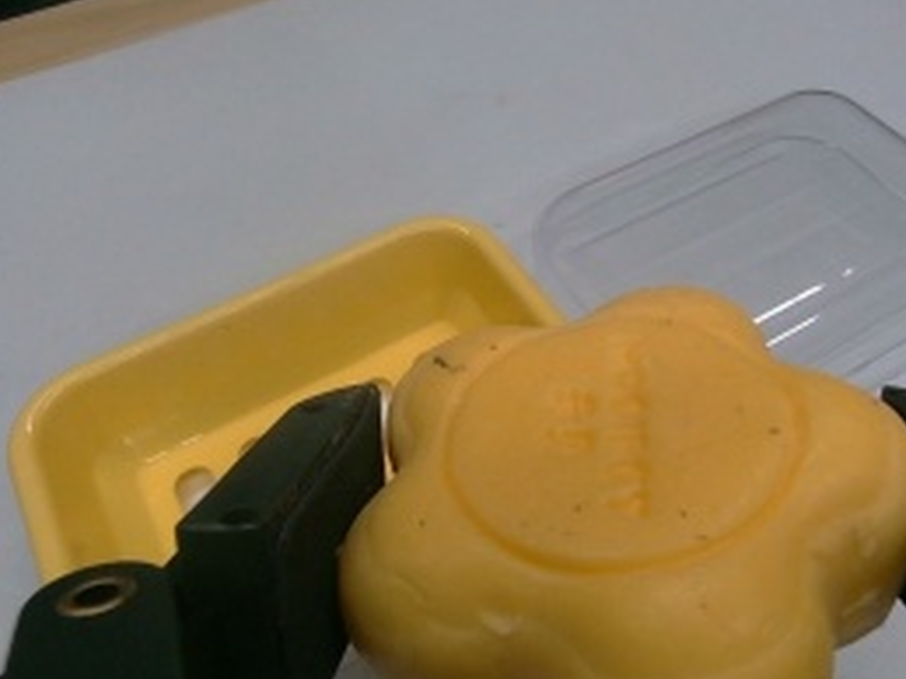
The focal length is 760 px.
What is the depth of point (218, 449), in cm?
20.1
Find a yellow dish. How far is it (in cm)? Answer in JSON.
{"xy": [134, 432], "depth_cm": 19.6}
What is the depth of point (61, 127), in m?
0.29
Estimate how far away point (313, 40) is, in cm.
32.4
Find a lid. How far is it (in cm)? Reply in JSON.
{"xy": [792, 211], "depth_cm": 26.3}
